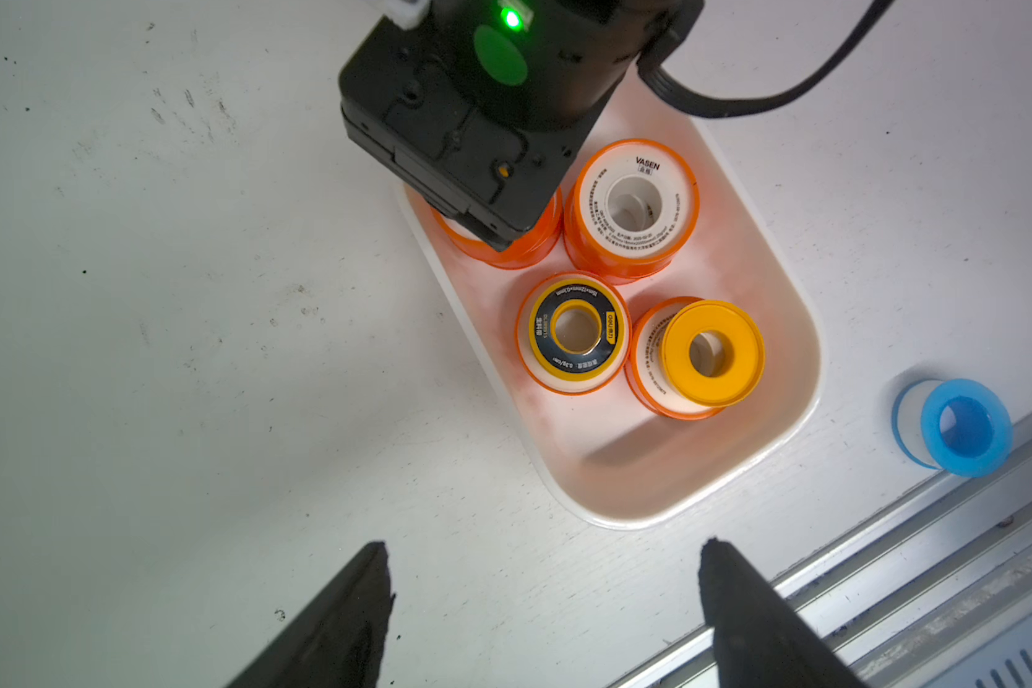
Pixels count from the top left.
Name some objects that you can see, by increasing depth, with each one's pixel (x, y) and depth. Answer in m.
1. yellow tape spool: [713, 352], 0.247 m
2. blue tape spool: [979, 442], 0.251 m
3. orange tape spool: [690, 358], 0.254 m
4. white plastic tray: [612, 461], 0.266 m

